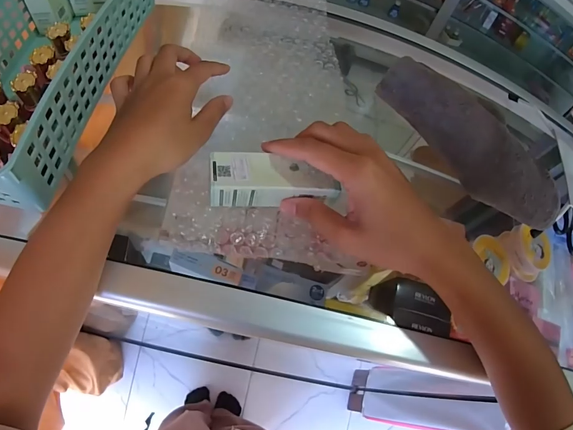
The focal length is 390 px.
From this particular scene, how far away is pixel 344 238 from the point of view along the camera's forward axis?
0.257 m

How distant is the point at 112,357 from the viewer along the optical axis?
1039mm

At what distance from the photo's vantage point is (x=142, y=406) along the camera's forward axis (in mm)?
1054

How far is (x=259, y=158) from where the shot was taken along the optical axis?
27.7 cm

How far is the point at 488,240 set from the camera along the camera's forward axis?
21.54 inches

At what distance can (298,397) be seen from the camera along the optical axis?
120.7 centimetres

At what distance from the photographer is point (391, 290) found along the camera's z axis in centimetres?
45.8

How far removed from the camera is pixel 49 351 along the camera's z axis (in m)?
0.200

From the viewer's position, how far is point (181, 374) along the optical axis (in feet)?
3.736

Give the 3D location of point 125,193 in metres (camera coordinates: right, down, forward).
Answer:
(-0.104, -0.017, 0.237)

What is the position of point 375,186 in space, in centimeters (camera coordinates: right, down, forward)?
(5.7, -2.0, 24.1)

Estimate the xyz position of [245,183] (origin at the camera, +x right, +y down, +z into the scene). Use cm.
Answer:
(-2.8, -2.2, 26.7)

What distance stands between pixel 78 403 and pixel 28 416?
93.1 cm

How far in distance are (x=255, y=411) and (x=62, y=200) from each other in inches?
44.83
